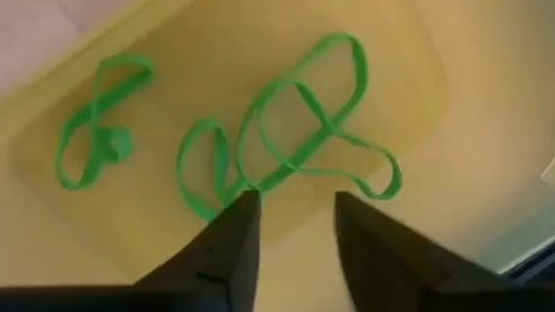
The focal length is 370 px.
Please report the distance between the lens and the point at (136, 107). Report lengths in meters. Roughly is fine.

0.14 m, roughly.

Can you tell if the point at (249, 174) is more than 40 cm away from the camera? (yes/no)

No.

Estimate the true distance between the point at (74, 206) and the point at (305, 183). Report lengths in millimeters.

Roughly 100 mm in a straight line.

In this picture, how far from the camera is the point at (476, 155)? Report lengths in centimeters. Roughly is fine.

19 cm or so.

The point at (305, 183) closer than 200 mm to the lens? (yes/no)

Yes.

